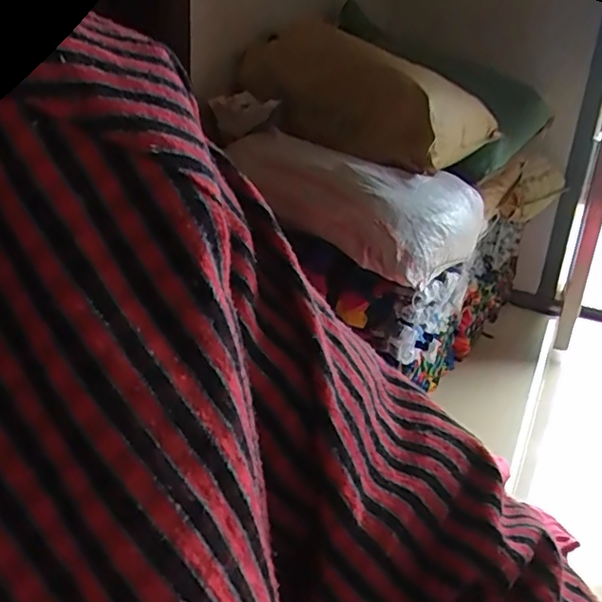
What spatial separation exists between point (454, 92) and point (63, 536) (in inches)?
52.08

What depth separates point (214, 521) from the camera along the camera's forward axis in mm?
146

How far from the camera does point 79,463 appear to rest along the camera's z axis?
0.455ft

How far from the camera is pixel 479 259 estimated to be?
163.4 centimetres

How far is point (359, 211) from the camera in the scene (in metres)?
1.14

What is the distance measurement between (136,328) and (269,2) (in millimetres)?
1510

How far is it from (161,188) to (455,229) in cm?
108.5

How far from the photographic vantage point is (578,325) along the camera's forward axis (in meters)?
2.14

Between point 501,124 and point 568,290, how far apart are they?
92.0 centimetres

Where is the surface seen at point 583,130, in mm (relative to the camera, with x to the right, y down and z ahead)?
(676, -408, 1396)

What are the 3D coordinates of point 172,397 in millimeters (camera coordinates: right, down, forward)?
(-33, 24, 148)

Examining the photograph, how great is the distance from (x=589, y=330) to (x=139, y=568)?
2.29 meters

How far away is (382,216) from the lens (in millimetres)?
1101

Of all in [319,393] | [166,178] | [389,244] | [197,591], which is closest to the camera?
[197,591]

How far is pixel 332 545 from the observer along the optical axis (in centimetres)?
21.3

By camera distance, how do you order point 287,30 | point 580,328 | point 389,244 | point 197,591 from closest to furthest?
point 197,591, point 389,244, point 287,30, point 580,328

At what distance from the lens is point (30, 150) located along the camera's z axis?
15.2 centimetres

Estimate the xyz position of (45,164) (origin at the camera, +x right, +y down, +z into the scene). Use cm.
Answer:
(-6.7, -3.6, 15.2)

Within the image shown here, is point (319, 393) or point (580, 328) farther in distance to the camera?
point (580, 328)

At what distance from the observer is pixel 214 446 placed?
151 mm

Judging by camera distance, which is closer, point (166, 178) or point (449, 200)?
point (166, 178)

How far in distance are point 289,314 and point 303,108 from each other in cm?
129.2

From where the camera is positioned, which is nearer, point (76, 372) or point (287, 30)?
point (76, 372)
